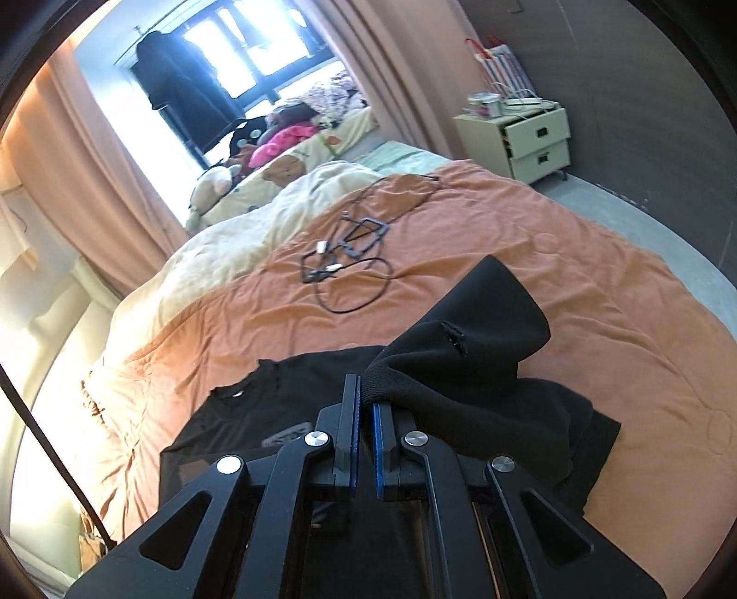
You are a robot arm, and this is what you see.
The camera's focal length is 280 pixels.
Q: Where along the depth axis is the spot at (122, 214), counting from the camera? Answer in a sentence.
A: That's 1009 mm.
Q: distance from camera to the spot at (317, 60)? Tell me briefly.
A: Close to 1444 mm.
Q: Is the spot at (314, 129) farther from the camera than the spot at (599, 313), or is it the other way around? Tell me briefly.
A: The spot at (314, 129), I'd say.
Q: I want to know how far the spot at (441, 64) is from the camera. Tell me briefly.
A: Roughly 940 mm.
